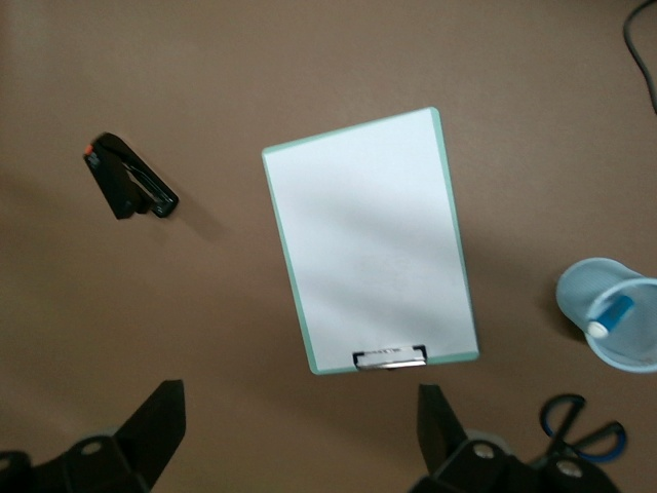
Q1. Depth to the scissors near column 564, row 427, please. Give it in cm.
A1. 47.9 cm

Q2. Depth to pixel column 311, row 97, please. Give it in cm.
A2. 48.6 cm

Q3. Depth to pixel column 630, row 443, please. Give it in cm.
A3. 46.8 cm

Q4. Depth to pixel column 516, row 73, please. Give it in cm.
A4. 43.1 cm

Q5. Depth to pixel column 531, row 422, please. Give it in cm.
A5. 49.1 cm

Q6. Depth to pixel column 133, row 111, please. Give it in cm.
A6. 54.5 cm

